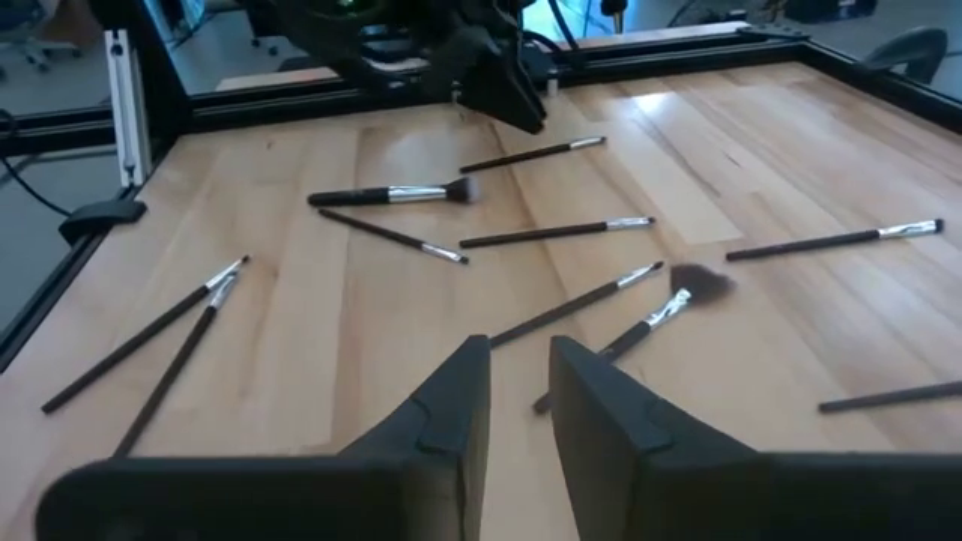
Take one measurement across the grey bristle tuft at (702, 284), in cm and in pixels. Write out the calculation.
Real size ≈ 3.8 cm
Opposite edges: (671, 284), (734, 284)
Size in pixels = 734 - 671 = 63 px
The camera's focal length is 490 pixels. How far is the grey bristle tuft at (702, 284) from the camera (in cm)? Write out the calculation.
Depth = focal length * real size / size in pixels = 490 * 3.8 / 63 = 29.6 cm
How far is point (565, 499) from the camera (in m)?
0.205
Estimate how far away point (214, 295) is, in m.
0.321
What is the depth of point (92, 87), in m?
3.086
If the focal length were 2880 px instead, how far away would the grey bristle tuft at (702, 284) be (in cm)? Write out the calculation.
Depth = focal length * real size / size in pixels = 2880 * 3.8 / 63 = 173.7 cm
